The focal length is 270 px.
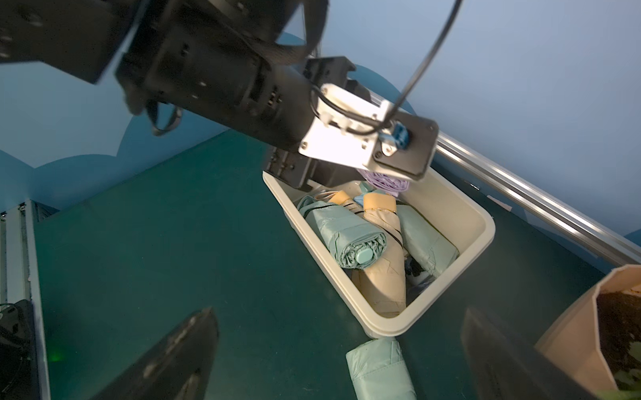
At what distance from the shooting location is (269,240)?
1.712 ft

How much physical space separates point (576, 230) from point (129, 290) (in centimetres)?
74.1

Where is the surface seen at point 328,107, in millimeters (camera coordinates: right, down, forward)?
(6, -62, 184)

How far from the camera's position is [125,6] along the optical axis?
0.109 metres

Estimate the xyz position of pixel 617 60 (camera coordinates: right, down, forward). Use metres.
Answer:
(0.368, -0.160, 0.296)

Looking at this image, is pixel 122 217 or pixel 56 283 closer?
pixel 56 283

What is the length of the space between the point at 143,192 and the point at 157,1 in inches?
23.42

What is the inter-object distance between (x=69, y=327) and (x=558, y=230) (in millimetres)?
797

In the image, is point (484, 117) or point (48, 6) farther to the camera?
point (484, 117)

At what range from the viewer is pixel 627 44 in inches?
11.14

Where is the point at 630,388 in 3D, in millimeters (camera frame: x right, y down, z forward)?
(261, 148, 223)

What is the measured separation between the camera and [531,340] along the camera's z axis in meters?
0.395

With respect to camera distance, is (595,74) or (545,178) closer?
(595,74)

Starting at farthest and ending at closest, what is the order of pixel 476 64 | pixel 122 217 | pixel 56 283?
pixel 122 217, pixel 56 283, pixel 476 64

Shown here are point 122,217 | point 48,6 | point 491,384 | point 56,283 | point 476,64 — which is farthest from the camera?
point 122,217

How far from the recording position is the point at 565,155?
39.2 centimetres

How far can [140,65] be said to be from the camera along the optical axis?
131 mm

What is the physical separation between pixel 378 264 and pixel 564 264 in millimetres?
370

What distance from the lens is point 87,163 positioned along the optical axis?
59.9 cm

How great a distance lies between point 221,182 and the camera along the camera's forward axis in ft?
2.037

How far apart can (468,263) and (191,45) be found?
340mm

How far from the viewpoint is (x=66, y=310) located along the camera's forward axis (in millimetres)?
466

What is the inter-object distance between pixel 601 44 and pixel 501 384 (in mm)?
438
